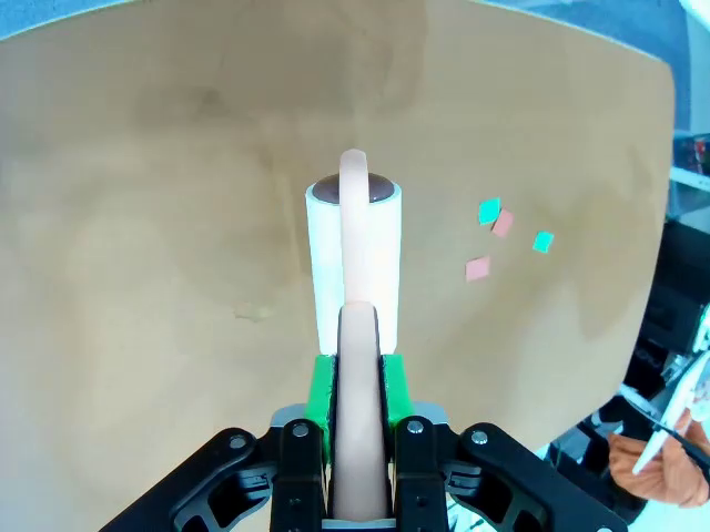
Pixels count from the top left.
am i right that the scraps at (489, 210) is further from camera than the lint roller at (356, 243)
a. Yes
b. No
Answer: a
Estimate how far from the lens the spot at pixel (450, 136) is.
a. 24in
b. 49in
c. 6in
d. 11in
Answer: d
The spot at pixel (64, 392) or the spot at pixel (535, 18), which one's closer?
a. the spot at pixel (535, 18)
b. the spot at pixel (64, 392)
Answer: b
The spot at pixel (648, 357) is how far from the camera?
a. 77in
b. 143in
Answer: a
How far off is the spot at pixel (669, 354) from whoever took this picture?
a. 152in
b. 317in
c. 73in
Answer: c
